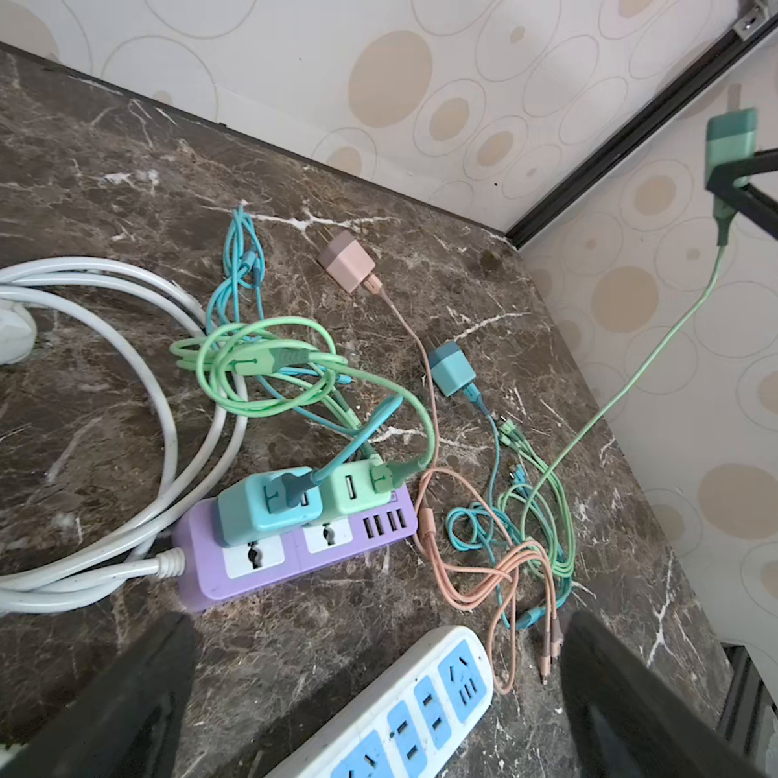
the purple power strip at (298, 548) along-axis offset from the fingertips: 5.0 inches
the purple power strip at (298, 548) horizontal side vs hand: left
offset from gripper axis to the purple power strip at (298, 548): left: 1.7 inches, down: 4.1 inches
